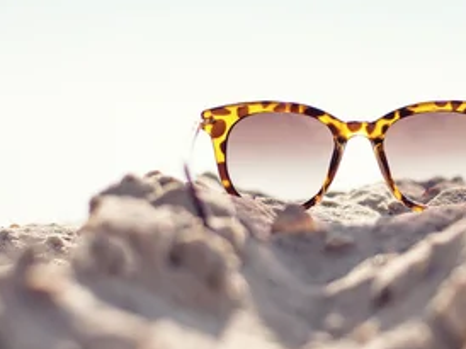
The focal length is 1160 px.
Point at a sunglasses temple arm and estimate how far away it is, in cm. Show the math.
Pixel: (191, 181)
Opposite edges: (198, 123), (206, 227)
Apparent size = √((206 − 198)² + (227 − 123)²) = 104 px
Physical size ≈ 3.8 cm
Depth = focal length × physical size ÷ apparent size = 1160 × 3.8 ÷ 104 = 42.4 cm
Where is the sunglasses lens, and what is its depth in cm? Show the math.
Pixel: (279, 155)
Opposite edges: (227, 155), (330, 157)
Apparent size = √((330 − 227)² + (157 − 155)²) = 103 px
Physical size ≈ 4.9 cm
Depth = focal length × physical size ÷ apparent size = 1160 × 4.9 ÷ 103 = 55.2 cm
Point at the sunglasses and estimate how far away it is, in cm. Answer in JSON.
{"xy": [397, 142], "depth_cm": 55.8}
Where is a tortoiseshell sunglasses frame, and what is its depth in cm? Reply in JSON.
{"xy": [361, 128], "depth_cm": 55.4}
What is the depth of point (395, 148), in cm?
55.8
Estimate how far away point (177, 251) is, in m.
0.360
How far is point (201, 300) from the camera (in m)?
0.352
